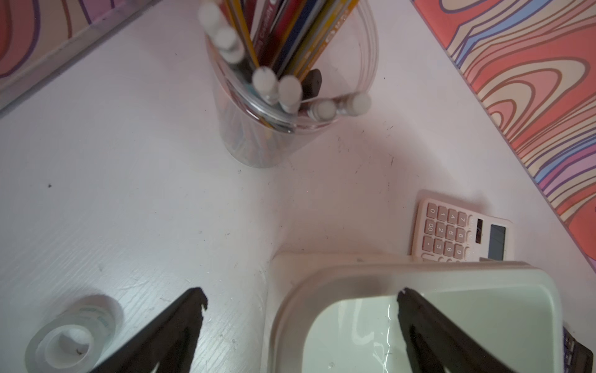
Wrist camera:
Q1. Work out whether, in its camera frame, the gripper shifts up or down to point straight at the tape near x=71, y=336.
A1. down

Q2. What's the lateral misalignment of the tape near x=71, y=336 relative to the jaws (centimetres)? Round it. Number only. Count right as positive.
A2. -19

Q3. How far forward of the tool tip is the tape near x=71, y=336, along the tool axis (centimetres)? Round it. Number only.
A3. 4

